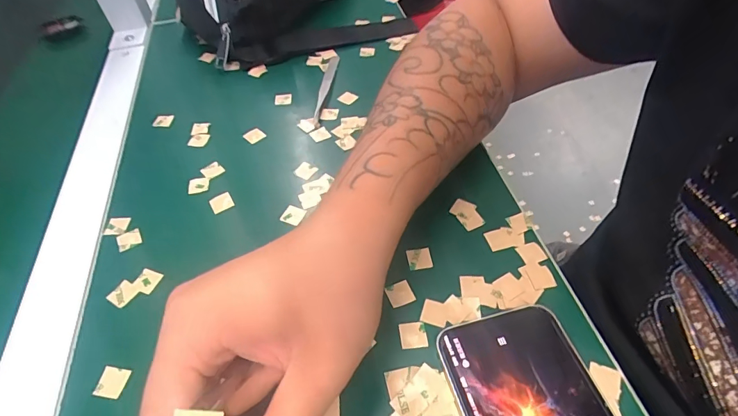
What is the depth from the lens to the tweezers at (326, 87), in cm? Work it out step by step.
Opposite edges: (335, 55), (314, 125)
Physical size across the line of sight ≈ 7.1 cm
Size in the image = √((335 - 314)² + (125 - 55)²) = 73 px
Focal length ≈ 410 px
Depth = focal length · physical size / size in the image = 410 · 7.1 / 73 = 39.9 cm
